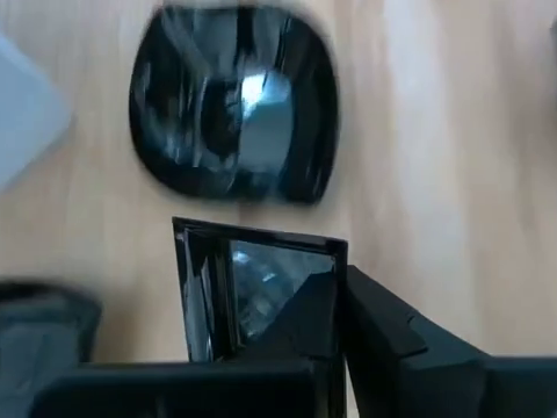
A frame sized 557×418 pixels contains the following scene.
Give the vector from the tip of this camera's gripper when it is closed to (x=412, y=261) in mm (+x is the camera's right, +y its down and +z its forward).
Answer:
(38, 1, 37)

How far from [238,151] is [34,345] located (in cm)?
10.5

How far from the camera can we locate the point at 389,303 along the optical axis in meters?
0.078

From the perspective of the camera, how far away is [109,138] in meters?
0.181

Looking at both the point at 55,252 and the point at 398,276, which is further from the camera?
the point at 55,252

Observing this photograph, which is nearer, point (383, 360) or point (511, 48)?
point (383, 360)

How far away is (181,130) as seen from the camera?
0.150 metres

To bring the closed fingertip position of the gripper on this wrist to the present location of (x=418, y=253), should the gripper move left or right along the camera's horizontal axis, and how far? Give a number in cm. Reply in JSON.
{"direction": "right", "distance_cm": 4.0}

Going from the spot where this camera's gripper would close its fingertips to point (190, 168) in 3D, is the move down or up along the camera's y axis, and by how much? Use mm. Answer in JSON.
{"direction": "up", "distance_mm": 36}

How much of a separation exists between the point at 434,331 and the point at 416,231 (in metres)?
0.089

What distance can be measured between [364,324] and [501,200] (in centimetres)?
10.4

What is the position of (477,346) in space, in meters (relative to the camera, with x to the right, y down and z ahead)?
(0.074, 0.051, 0.136)

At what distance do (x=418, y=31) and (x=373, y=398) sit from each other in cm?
15.7

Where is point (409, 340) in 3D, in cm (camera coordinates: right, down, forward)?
(2.2, 2.2, 6.2)

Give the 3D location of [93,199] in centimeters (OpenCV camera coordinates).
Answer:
(-8.4, -0.4, 17.5)

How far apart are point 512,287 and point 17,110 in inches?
8.38

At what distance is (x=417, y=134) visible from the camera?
157 millimetres

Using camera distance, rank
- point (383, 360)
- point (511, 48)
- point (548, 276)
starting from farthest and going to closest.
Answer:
point (511, 48), point (548, 276), point (383, 360)

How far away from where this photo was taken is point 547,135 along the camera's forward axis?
0.484 ft

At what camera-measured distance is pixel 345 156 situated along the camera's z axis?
0.524 feet

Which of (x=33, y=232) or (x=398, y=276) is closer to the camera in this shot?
(x=398, y=276)

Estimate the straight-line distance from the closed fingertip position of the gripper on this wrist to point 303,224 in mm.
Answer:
50

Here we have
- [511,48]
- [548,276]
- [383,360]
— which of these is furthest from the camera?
[511,48]

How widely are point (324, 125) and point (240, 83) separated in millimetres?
36

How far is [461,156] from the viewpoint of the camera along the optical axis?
0.497 feet

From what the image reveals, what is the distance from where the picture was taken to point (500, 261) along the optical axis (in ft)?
0.461

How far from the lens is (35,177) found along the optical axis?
0.182m
